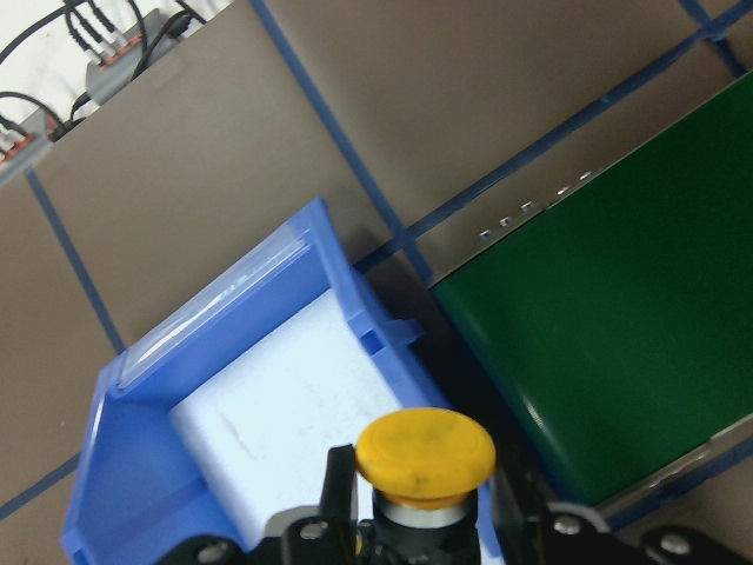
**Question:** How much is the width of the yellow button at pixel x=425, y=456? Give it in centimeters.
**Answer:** About 3.7 cm across.

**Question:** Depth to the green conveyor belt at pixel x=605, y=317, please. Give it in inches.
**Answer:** The depth is 11.7 in.

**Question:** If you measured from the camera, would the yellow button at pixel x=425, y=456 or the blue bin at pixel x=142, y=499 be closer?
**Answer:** I'd say the yellow button.

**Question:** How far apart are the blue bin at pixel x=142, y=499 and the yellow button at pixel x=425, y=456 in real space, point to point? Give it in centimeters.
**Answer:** Estimated: 25.9 cm.

